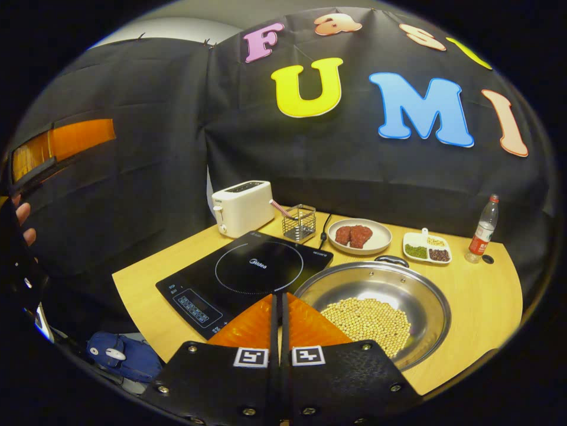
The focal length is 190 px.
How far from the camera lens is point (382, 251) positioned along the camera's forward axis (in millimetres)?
493

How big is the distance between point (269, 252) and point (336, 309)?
0.739 ft

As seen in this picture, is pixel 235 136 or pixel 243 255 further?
pixel 235 136

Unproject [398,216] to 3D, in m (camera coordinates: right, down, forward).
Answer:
(0.424, 0.013, 0.611)

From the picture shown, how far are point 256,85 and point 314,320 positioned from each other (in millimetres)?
983

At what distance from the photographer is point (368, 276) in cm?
33.8

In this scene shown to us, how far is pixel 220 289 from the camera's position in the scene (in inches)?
13.01

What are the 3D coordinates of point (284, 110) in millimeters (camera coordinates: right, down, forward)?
(8, -492, 698)

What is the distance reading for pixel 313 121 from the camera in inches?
26.11

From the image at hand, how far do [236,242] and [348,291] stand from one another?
322 millimetres

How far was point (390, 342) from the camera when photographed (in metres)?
0.21

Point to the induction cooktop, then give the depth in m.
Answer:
(245, 275), 0.374 m

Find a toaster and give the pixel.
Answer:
(242, 207)

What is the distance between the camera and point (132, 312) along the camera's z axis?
0.899 ft

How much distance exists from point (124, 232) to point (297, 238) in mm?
935

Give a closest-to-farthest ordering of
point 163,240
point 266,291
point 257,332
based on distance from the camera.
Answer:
point 257,332
point 266,291
point 163,240

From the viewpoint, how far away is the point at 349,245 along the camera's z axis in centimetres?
53.1

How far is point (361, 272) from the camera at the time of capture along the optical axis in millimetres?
340

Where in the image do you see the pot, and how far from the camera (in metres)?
[375, 310], 0.291 metres

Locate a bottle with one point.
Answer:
(483,229)

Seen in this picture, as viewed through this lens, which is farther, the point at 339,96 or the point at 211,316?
the point at 339,96
